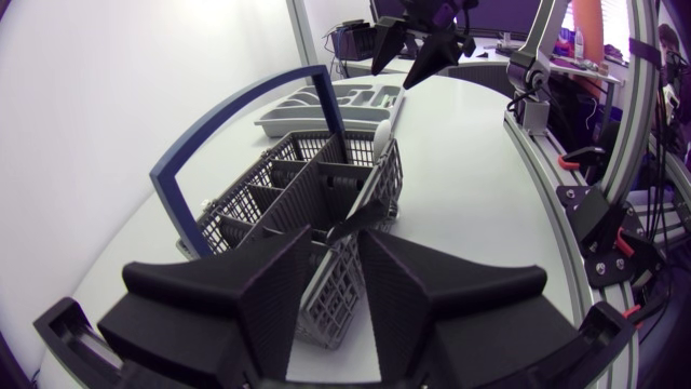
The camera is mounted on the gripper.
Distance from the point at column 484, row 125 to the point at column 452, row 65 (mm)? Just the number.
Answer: 284
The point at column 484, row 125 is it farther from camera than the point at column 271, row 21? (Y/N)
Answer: N.
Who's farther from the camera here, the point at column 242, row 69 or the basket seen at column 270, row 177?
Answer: point at column 242, row 69
